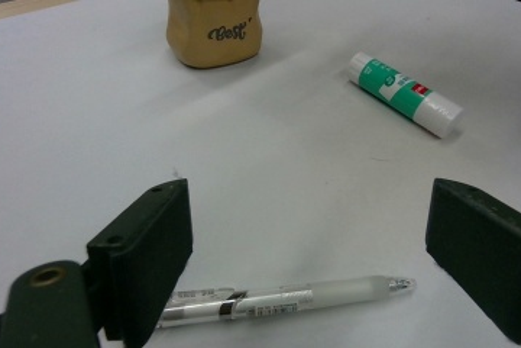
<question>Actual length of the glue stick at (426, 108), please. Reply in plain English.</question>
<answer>My estimate is 9.6 cm.</answer>
